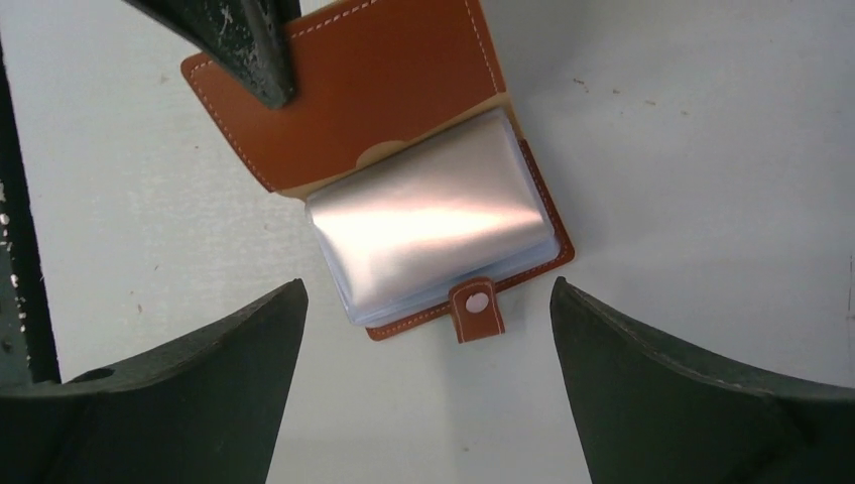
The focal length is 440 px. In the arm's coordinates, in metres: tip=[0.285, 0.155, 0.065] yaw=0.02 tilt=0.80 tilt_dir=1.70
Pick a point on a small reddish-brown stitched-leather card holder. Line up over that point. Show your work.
Small reddish-brown stitched-leather card holder: pixel (393, 145)
Going straight down, the gripper lands at: (435, 276)
Gap right in the picture ≈ -0.015 m
Gap up in the picture ≈ 0.051 m
Picture right, in the arm's axes = (cos(yaw), sin(yaw)) = (cos(0.02), sin(0.02)) = (1.000, 0.020)
Picture up, in the arm's axes = (-sin(yaw), cos(yaw)) = (-0.020, 1.000)
Move = gap right * picture right + gap up * picture up = -0.015 * (1.000, 0.020) + 0.051 * (-0.020, 1.000) = (-0.016, 0.051) m
Goal = tip + move = (0.285, 0.155) + (-0.016, 0.051) = (0.269, 0.206) m
Length of the move = sqrt((-0.016)^2 + 0.051^2) = 0.053 m
Already lined up (within 0.02 m)? 0.053 >= 0.02, so no
